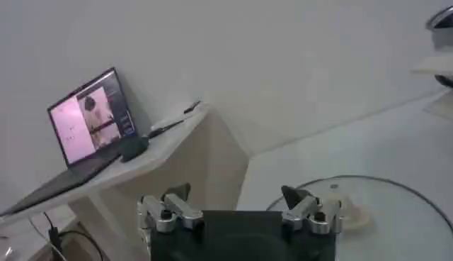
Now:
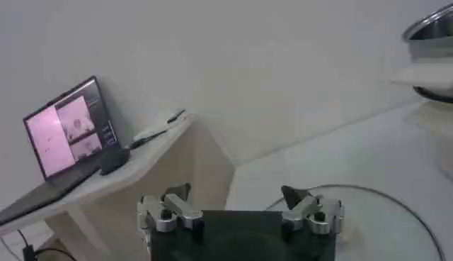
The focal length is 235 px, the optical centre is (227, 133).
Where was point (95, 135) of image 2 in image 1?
[114, 124]
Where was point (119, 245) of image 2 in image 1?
[136, 230]
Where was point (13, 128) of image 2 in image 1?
[38, 117]
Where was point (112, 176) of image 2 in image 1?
[131, 163]
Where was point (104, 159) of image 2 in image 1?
[124, 147]
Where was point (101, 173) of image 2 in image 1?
[121, 160]
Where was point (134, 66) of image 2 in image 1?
[151, 57]
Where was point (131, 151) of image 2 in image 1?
[149, 140]
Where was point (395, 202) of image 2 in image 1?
[411, 192]
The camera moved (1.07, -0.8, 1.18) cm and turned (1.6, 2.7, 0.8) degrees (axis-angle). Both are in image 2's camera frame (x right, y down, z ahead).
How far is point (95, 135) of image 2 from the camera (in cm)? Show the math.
Same point in image 1: (114, 124)
Lens distortion: small
Without the rotation = (114, 124) rotated by (-1.6, -2.7, -0.8) degrees = (100, 132)
Parallax in x = 100 - 95 = 5 px, too small to triangulate
Depth ~ 72.2 cm
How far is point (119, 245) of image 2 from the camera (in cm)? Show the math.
Same point in image 1: (136, 230)
Lens distortion: small
Without the rotation = (136, 230) rotated by (-1.6, -2.7, -0.8) degrees = (123, 241)
Parallax in x = 123 - 119 = 4 px, too small to triangulate
Depth ~ 94.1 cm
